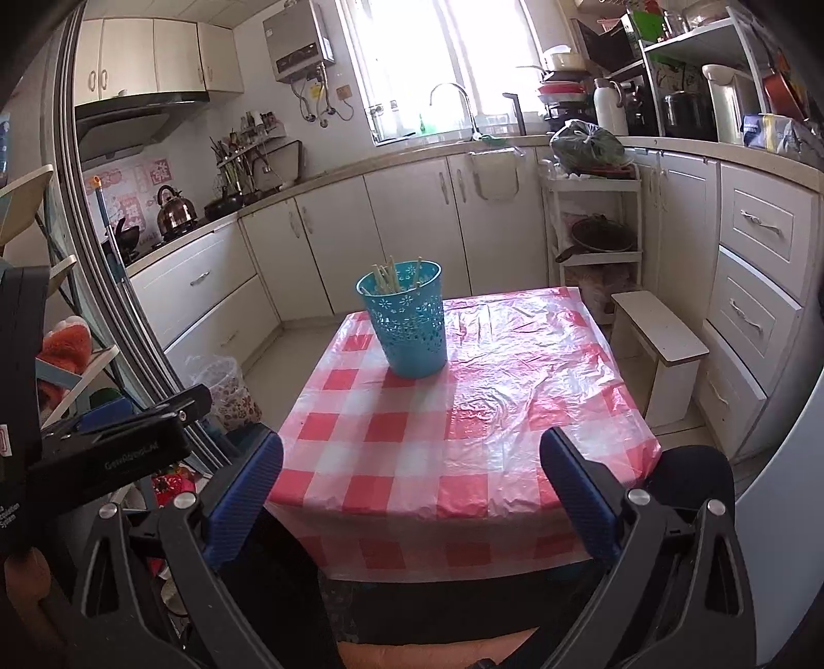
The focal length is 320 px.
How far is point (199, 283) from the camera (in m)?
1.211
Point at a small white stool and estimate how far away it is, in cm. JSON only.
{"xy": [659, 354], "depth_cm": 63.1}
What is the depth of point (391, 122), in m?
1.552
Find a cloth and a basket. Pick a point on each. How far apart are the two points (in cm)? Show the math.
Cloth: pixel (405, 479), depth ≈ 35.2 cm
Basket: pixel (407, 319), depth ≈ 44.7 cm
Difference in the image plane ≈ 19.6 cm
Depth difference = 44.7 - 35.2 = 9.5 cm
Total distance = sqrt(difference in the image plane^2 + depth difference^2) = sqrt(19.6^2 + 9.5^2) = 21.8 cm
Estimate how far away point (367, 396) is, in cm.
50.3
